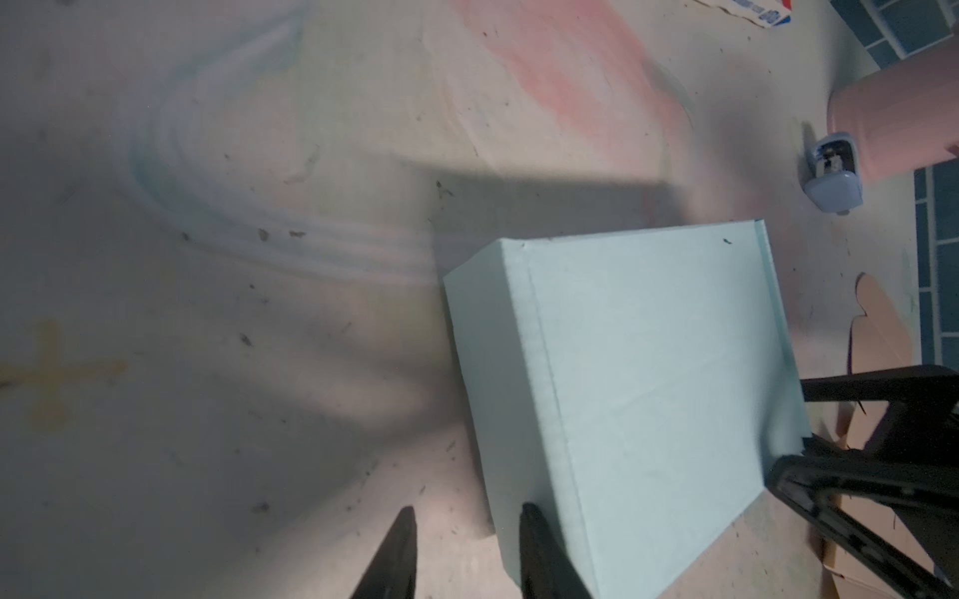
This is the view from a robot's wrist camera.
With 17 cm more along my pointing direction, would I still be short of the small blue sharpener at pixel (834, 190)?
Yes

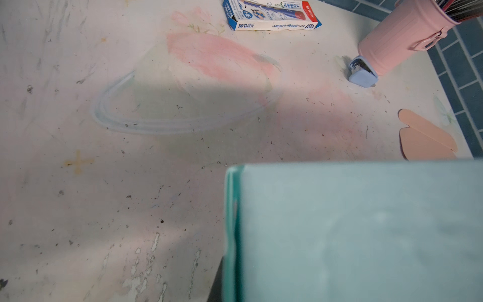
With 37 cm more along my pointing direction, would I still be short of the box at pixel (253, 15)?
No

